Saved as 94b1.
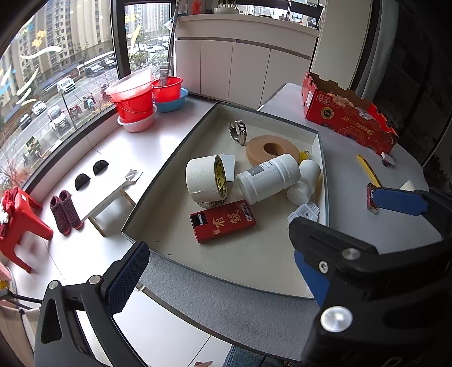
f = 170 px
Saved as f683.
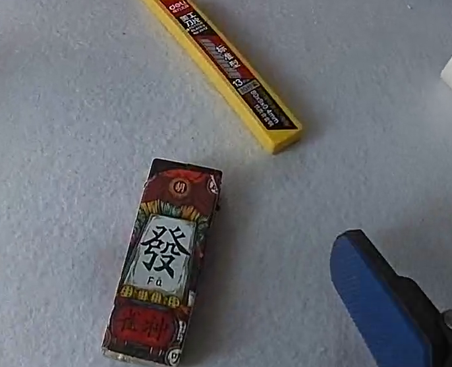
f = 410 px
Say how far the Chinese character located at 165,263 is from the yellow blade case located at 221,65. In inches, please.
3.1

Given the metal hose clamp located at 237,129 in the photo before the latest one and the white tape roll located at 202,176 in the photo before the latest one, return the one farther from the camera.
metal hose clamp

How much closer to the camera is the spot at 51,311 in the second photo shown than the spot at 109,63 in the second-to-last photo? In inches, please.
29.1

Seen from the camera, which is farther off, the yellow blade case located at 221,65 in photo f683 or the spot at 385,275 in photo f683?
yellow blade case located at 221,65 in photo f683

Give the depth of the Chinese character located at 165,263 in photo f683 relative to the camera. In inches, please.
4.8

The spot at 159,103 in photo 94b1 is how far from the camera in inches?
48.8

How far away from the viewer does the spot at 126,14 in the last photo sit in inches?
6.8

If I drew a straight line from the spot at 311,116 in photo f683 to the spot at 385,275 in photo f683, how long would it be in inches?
3.2

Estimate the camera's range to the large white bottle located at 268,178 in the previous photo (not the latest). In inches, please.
7.2

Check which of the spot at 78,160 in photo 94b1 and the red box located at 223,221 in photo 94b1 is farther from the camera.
spot at 78,160 in photo 94b1

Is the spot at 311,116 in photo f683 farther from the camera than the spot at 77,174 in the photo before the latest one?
nope

